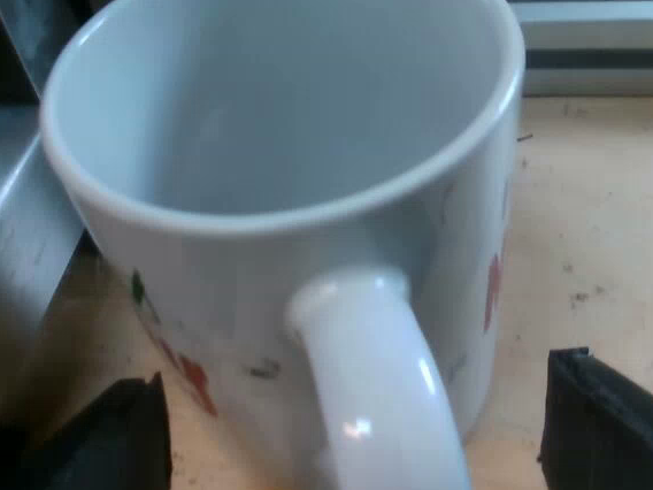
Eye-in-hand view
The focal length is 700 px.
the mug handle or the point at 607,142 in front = The mug handle.
